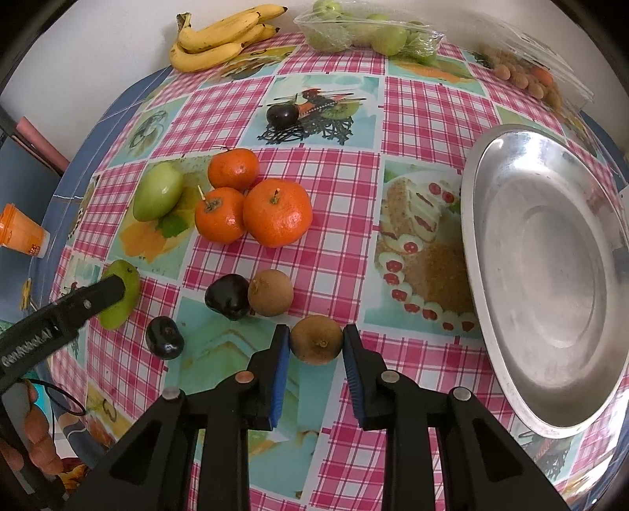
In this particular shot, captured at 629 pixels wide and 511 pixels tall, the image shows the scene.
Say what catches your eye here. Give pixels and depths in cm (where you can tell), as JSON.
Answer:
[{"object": "green fruit", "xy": [158, 195], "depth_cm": 15.0}, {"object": "checked tablecloth", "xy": [337, 244], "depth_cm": 14.3}, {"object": "orange cup", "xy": [20, 232]}, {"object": "dark plum-like fruit", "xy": [227, 296], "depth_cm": 12.4}, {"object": "big metal plate", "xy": [550, 385]}, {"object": "small brown round fruit", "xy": [317, 344], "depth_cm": 10.6}]

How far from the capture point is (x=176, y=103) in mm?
235

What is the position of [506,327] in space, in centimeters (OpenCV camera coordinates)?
(11.8, 3.5, 11.0)

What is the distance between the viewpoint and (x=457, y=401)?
0.194 ft

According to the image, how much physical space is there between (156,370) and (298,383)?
107 mm

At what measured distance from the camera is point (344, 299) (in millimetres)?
133

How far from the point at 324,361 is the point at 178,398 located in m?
0.069

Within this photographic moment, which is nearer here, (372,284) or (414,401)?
(414,401)

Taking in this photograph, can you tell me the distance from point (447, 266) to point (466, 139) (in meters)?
0.119

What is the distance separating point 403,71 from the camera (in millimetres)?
182

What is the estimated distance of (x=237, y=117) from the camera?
0.195 m

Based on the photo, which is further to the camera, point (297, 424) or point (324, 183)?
point (324, 183)

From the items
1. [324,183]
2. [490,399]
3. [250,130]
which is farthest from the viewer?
[250,130]

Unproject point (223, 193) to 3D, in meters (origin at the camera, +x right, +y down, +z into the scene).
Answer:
(-0.054, -0.046, 0.132)

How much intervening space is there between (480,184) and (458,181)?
2.5 centimetres

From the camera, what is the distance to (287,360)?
0.103 m

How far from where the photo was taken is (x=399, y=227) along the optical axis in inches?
5.49

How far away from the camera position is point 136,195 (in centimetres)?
15.0
